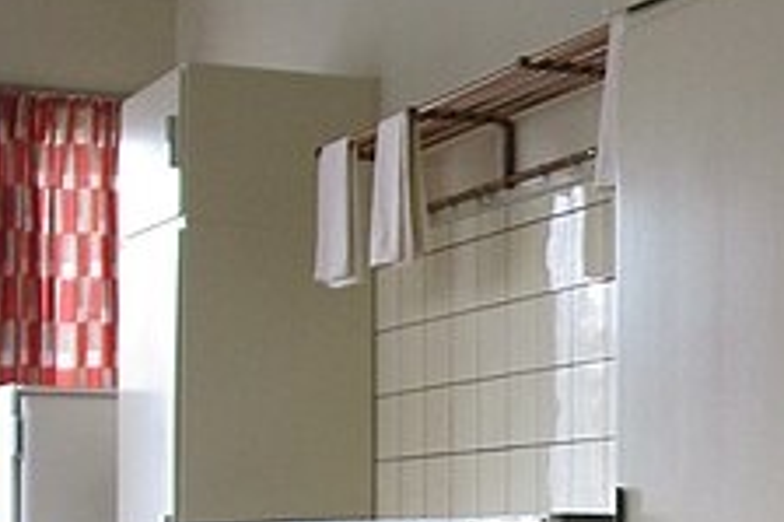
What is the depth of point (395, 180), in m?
5.445
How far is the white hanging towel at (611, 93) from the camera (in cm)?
445.7
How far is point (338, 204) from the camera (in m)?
5.781
